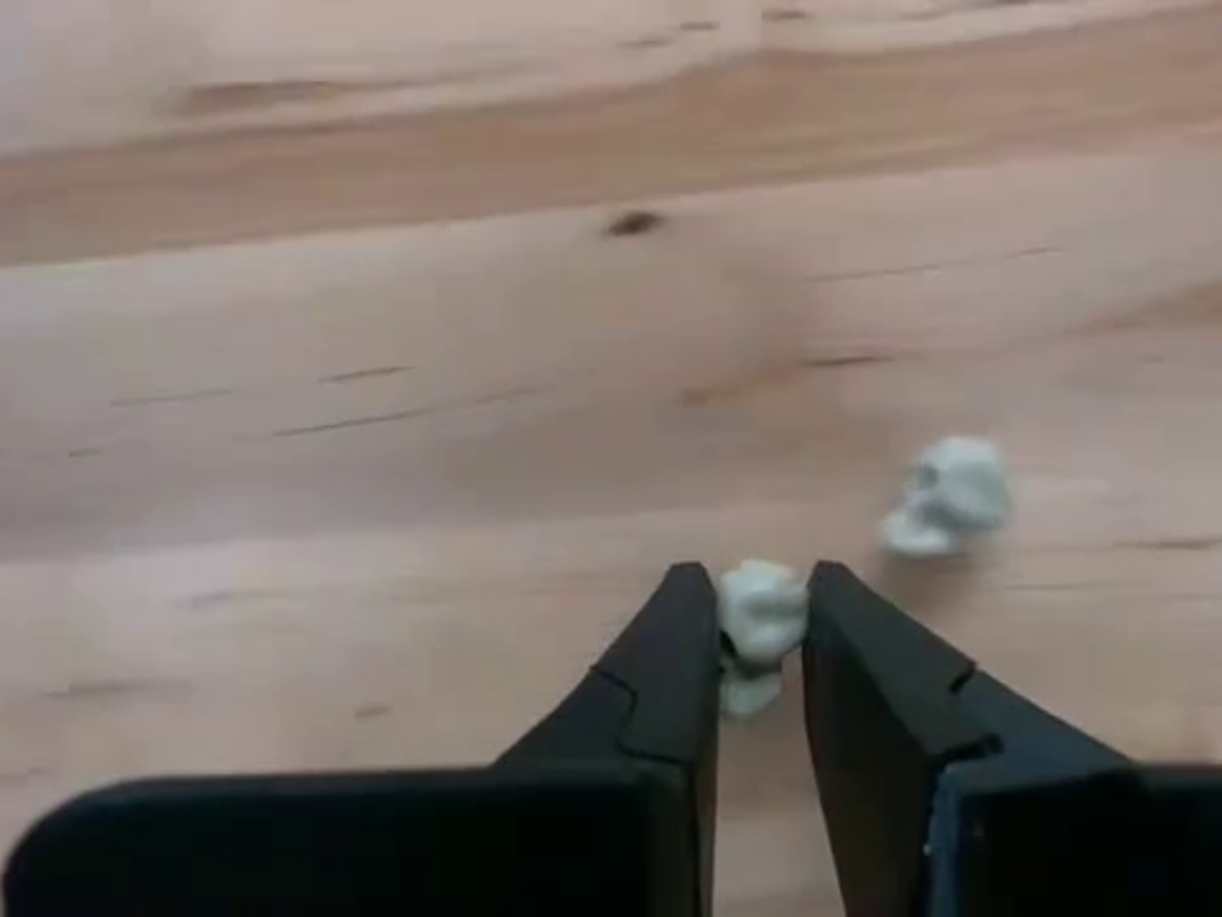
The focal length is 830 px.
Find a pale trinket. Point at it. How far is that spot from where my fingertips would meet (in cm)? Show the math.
Where the fingertips would meet: pixel (774, 598), depth: about 10.9 cm
Pale trinket: pixel (752, 592), depth: about 10.6 cm
Forward = object depth - fingertip depth = 10.6 - 10.9 = -0.3 cm
Right of the fingertips: about -0.3 cm
Down from the fingertips: about -0.1 cm
Distance = sqrt(forward^2 + right^2 + down^2) = sqrt((-0.3)^2 + (-0.3)^2 + (-0.1)^2) = 0.4 cm
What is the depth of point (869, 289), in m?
0.113
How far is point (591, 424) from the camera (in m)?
0.117
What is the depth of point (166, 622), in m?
0.123
